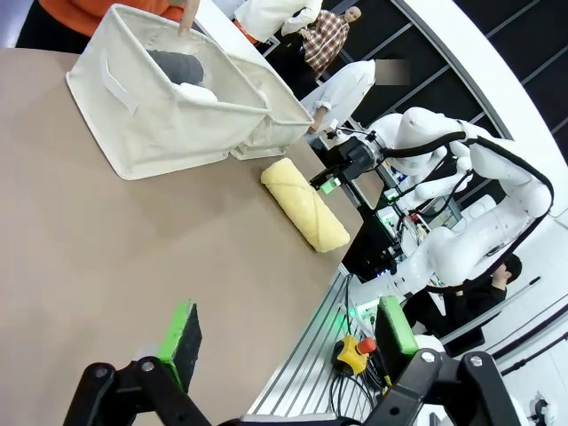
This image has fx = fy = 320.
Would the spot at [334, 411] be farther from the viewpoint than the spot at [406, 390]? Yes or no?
yes
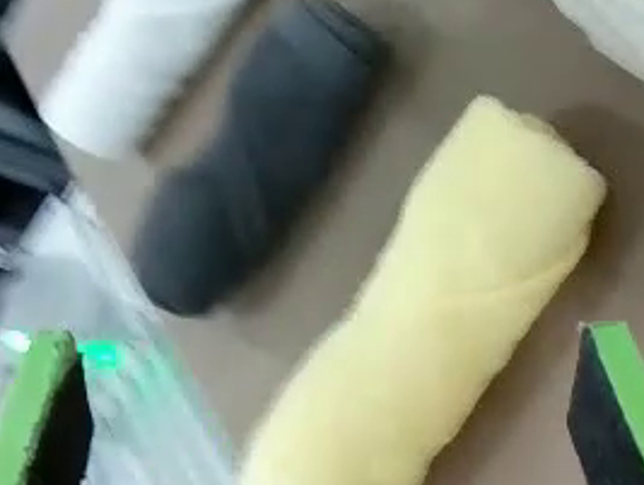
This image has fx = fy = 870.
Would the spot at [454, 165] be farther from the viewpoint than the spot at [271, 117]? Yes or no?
no
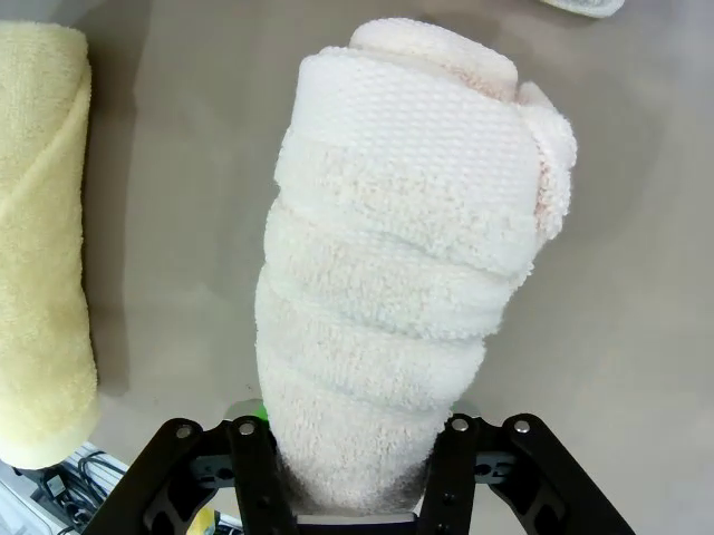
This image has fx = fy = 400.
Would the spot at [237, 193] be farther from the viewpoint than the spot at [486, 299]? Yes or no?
yes
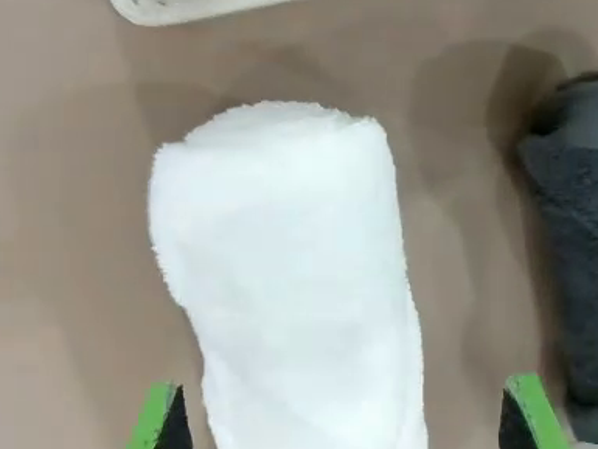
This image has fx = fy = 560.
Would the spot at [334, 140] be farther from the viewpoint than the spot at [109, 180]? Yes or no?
no
